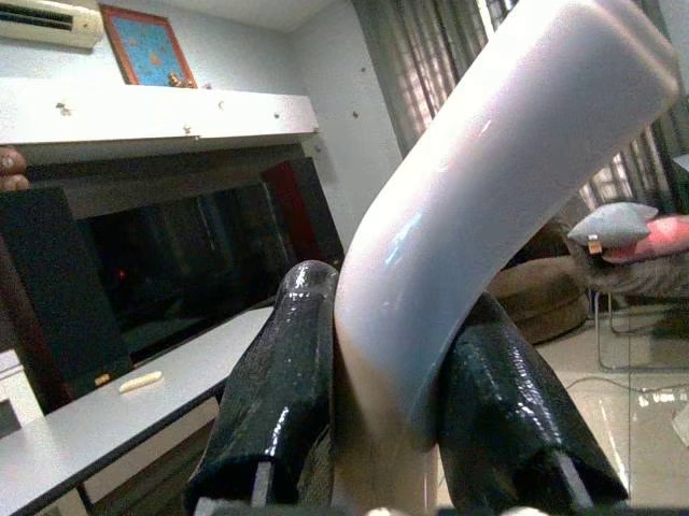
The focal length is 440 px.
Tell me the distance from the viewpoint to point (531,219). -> The range from the camera to point (531,219) is 65 mm.
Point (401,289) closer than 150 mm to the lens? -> Yes.
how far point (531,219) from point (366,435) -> Between point (531,219) and point (366,435), the distance is 43 mm.
